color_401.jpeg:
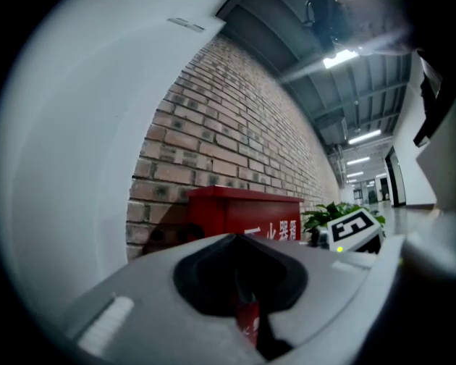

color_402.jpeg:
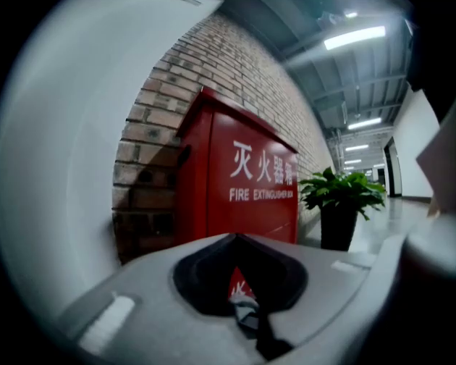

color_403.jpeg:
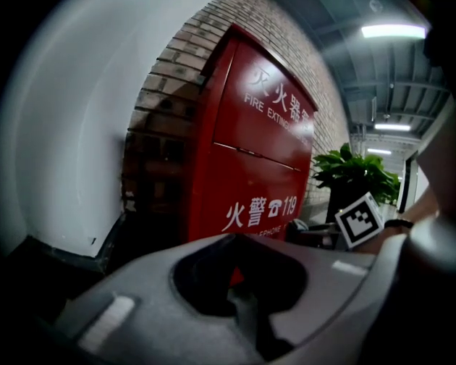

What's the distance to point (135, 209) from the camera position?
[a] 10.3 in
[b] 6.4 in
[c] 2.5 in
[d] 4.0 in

a

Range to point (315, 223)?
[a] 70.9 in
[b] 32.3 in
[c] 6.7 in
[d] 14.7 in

b

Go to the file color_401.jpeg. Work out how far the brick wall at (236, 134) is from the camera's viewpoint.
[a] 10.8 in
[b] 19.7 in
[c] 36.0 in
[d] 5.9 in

b

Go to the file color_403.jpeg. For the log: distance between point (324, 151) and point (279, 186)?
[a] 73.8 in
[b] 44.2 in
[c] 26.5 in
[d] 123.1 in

b

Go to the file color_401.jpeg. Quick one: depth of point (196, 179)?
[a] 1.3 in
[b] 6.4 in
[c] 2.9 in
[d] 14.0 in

d

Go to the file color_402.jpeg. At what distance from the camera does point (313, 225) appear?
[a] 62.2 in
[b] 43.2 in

b

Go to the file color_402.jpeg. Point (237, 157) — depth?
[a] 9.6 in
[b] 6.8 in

b

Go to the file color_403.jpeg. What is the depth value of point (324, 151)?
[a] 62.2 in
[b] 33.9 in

b

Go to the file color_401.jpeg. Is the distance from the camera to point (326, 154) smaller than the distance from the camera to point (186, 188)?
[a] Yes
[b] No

b

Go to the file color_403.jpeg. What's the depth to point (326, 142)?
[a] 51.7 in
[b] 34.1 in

b

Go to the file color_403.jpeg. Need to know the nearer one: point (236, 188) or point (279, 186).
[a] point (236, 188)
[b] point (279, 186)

a

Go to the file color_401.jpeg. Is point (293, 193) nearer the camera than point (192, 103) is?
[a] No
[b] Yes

a

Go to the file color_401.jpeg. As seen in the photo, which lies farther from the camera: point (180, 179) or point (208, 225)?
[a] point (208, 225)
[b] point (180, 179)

b

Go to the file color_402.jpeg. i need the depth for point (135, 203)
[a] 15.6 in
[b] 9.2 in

b

